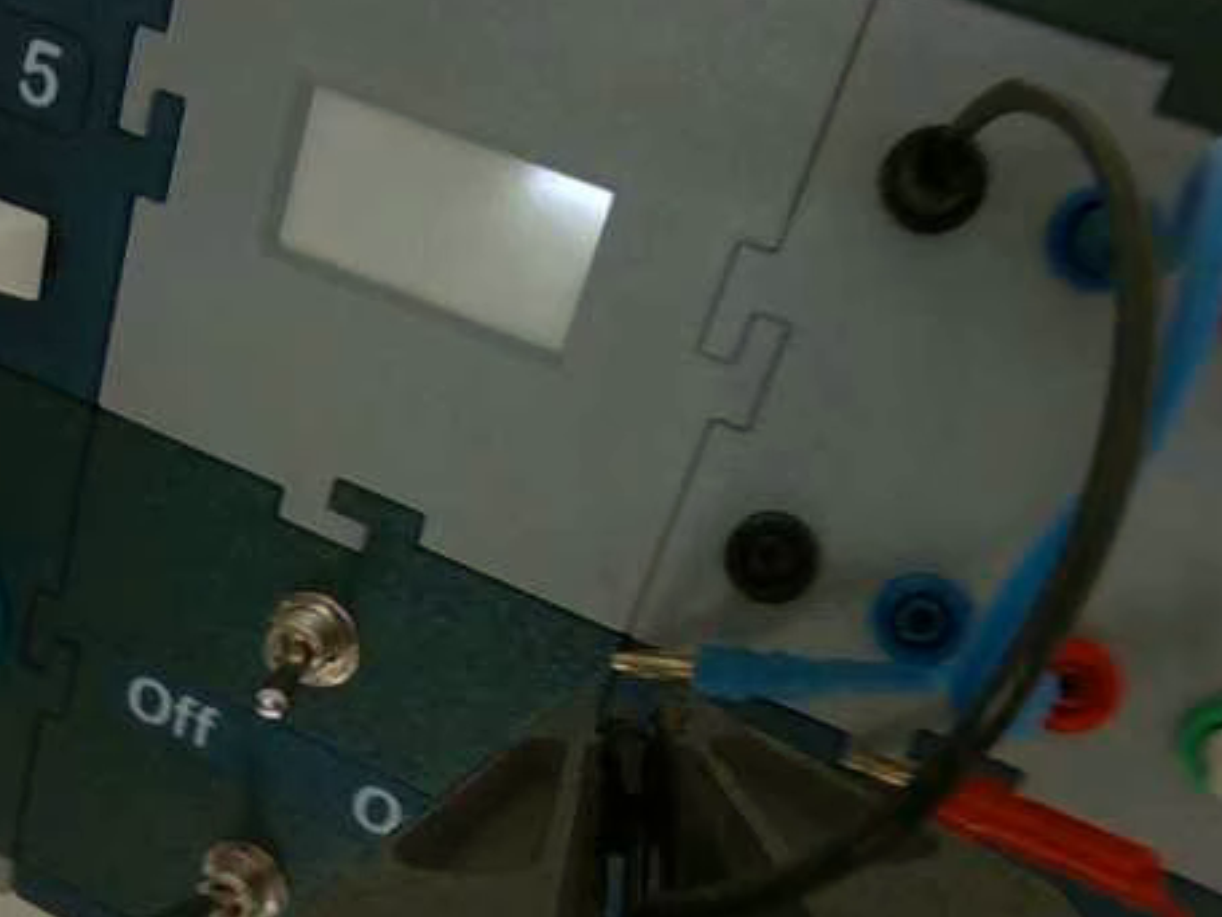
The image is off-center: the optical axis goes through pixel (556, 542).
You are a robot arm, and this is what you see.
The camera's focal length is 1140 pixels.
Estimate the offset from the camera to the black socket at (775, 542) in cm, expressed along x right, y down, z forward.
3.2, 0.0, 16.9
